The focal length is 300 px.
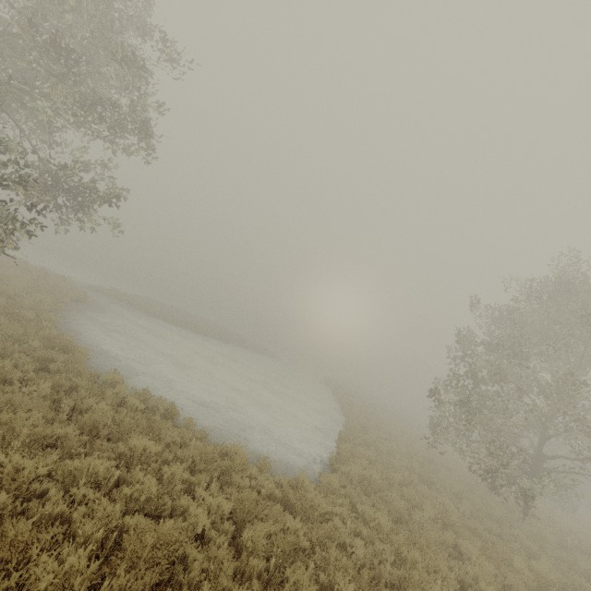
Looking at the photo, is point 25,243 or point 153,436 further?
point 25,243

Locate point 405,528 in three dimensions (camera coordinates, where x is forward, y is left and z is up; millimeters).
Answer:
(8352, -3119, -6590)

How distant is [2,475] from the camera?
411 cm

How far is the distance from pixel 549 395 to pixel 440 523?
7.79 metres

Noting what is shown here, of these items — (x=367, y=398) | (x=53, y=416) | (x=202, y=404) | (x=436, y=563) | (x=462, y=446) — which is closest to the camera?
(x=53, y=416)

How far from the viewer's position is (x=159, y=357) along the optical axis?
16.8m

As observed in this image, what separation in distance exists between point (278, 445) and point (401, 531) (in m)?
4.99

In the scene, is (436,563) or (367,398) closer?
(436,563)

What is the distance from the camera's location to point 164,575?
4164 mm

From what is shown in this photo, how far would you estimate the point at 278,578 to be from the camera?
4945 mm

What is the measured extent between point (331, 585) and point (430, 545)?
13.0 feet

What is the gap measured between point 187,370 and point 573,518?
28.7 m

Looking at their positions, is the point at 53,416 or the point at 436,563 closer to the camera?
the point at 53,416

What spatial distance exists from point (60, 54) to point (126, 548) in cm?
1339

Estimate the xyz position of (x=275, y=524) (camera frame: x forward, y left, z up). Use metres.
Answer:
(5.54, 0.37, -4.28)

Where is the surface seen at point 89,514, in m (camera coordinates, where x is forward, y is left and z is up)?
(4.49, 3.13, -3.33)

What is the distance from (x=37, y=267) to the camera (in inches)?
1032

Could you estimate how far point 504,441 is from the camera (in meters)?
13.7

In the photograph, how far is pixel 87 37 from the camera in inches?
401

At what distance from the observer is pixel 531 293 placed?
14703 mm

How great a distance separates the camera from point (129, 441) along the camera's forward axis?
6230mm

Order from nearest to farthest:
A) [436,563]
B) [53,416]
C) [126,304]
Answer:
[53,416]
[436,563]
[126,304]

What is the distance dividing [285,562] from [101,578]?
9.54 feet
